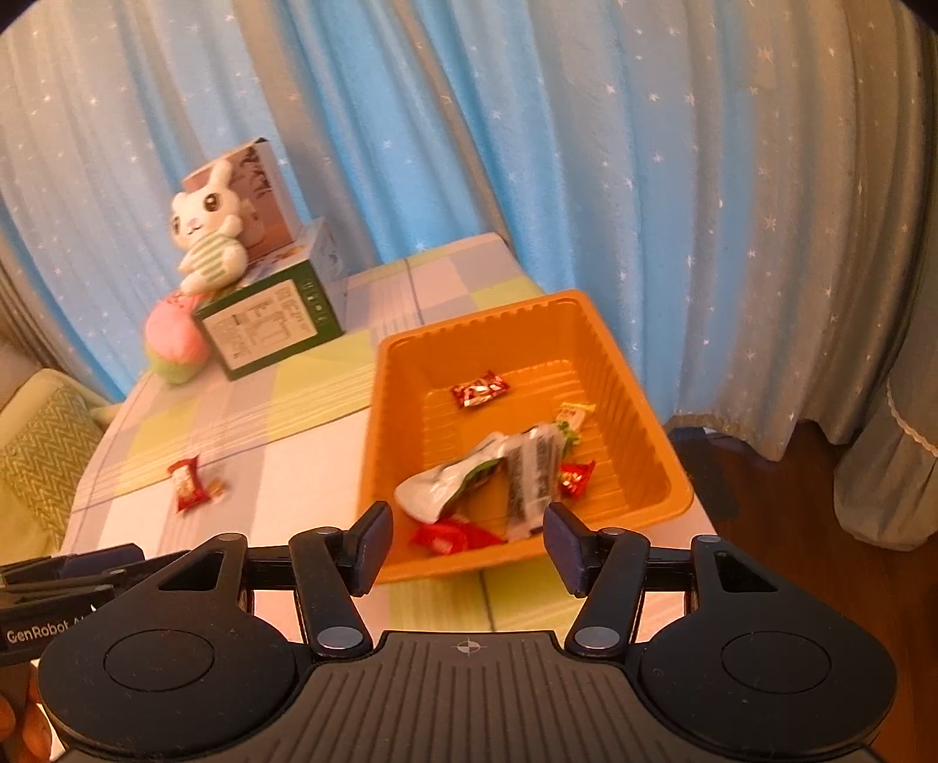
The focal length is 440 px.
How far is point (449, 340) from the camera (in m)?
0.448
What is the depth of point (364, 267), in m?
0.821
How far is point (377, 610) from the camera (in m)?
0.304
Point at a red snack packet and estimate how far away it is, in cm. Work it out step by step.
Position in the image: (486, 388)
Edges: (456, 400), (503, 379)
Span in pixels = √((503 - 456)² + (400 - 379)²) = 51 px
Physical span ≈ 5.2 cm
Depth = focal length · physical span / span in pixels = 440 · 5.2 / 51 = 44.9 cm
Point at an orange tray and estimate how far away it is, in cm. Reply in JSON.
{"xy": [551, 345], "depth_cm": 45.1}
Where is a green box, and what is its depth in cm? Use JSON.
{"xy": [285, 308], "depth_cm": 57.3}
